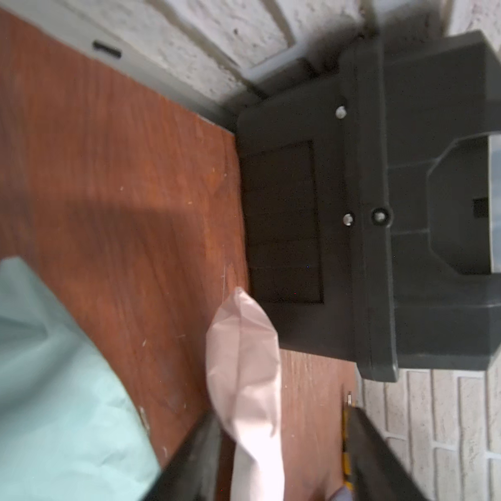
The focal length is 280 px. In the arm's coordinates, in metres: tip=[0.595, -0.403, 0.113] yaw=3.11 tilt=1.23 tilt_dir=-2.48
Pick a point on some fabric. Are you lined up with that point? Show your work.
Fabric: at (16, 421)
Going straight down, the gripper lands at: (118, 389)
Gap right in the image ≈ -0.045 m
Gap up in the image ≈ 0.003 m
Image right, in the arm's axes = (cos(yaw), sin(yaw)) = (cos(3.11), sin(3.11)) = (-1.000, 0.032)
Image up, in the arm's axes = (-sin(yaw), cos(yaw)) = (-0.032, -1.000)
Move = gap right * image right + gap up * image up = -0.045 * (-1.000, 0.032) + 0.003 * (-0.032, -1.000) = (0.045, -0.004) m
Target = tip + move = (0.595, -0.403) + (0.045, -0.004) = (0.640, -0.407) m
Distance to move = sqrt(0.045^2 + (-0.004)^2) = 0.045 m
Lined up (within 0.02 m)? 0.045 >= 0.02, so no
